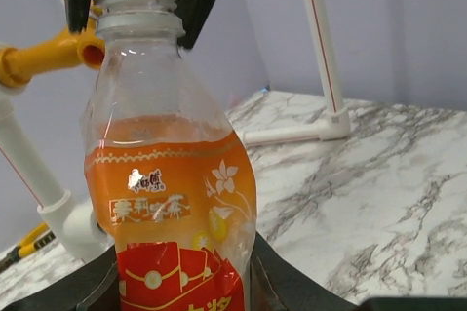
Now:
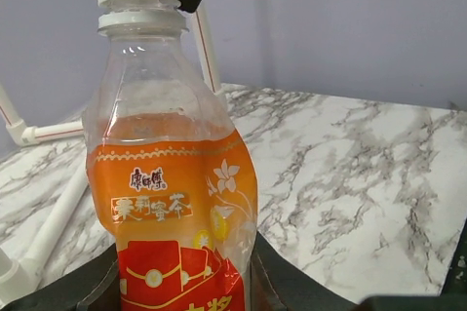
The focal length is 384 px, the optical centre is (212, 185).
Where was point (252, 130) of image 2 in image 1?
[378, 153]
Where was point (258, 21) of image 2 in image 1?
[391, 31]
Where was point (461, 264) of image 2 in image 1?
out of view
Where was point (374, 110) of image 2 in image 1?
out of view
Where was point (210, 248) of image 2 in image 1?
moved
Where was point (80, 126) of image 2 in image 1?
hidden
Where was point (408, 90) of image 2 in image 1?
out of view
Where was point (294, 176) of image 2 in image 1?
[426, 212]
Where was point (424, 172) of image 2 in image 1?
out of view
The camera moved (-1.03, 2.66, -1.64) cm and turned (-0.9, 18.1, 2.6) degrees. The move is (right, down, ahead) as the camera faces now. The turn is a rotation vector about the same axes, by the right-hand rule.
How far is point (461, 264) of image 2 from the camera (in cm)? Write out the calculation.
In image 1: out of view, so can't triangulate
Depth ≈ 34.7 cm
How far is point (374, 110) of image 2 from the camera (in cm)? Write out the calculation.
In image 1: out of view, so can't triangulate
Depth ≈ 58.5 cm
